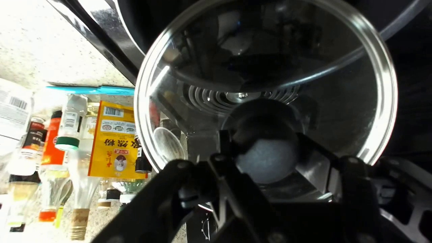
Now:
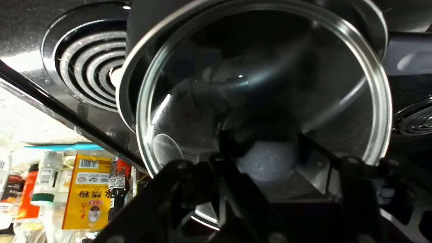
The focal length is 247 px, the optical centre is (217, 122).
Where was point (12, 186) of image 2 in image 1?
[35, 133]
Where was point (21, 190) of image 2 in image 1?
[44, 138]
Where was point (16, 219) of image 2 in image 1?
[41, 166]
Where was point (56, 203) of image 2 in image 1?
[81, 151]
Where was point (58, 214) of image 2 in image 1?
[84, 161]
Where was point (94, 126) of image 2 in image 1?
[125, 55]
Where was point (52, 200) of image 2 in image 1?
[77, 146]
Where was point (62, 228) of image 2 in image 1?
[89, 174]
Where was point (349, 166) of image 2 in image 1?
on the gripper
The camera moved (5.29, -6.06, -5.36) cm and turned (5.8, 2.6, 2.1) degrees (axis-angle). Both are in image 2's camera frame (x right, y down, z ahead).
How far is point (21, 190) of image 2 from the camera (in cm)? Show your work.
Same point in image 1: (44, 138)
Lens distortion: small
Corrected for the turn = (44, 138) rotated by (-5.8, -2.6, -2.1) degrees = (25, 171)
Shift in y = 171 - 190 = -19 px
Pixels from centre = 171 - 122 = 49 px
Depth = (focal length * move down - pixels from centre * move ahead) / shift = (247 * (-6.06) - 49 * (-5.36)) / (-19) = (-1496.82 - (-262.64)) / (-19) = -1234.18 / (-19) = 65.0 cm
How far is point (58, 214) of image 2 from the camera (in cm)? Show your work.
Same point in image 1: (84, 161)
Lens distortion: small
Corrected for the turn = (84, 161) rotated by (-5.8, -2.6, -2.1) degrees = (68, 194)
Shift in y = 194 - 214 = -20 px
Pixels from centre = 194 - 122 = 72 px
Depth = (focal length * move down - pixels from centre * move ahead) / shift = (247 * (-6.06) - 72 * (-5.36)) / (-20) = (-1496.82 - (-385.92)) / (-20) = -1110.9 / (-20) = 55.5 cm
